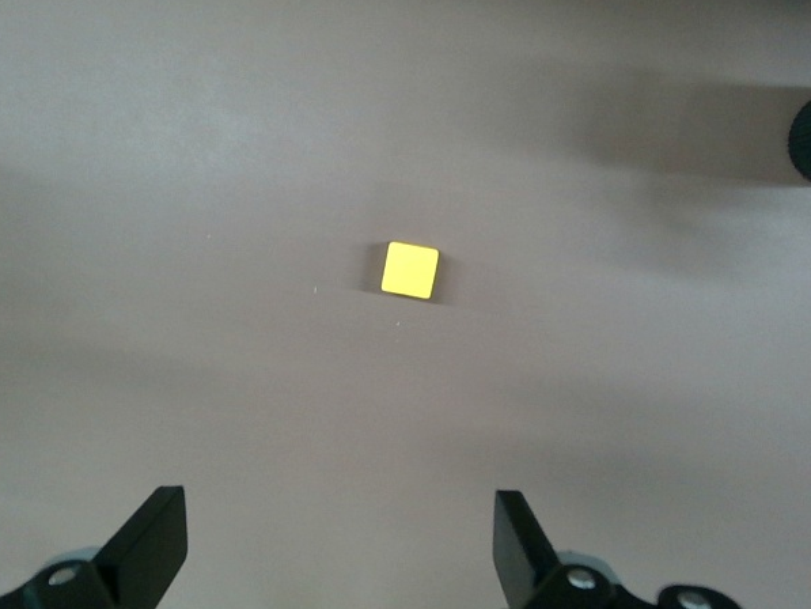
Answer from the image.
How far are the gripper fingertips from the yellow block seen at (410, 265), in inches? The fingertips are 15 inches from the yellow block seen at (410, 265).
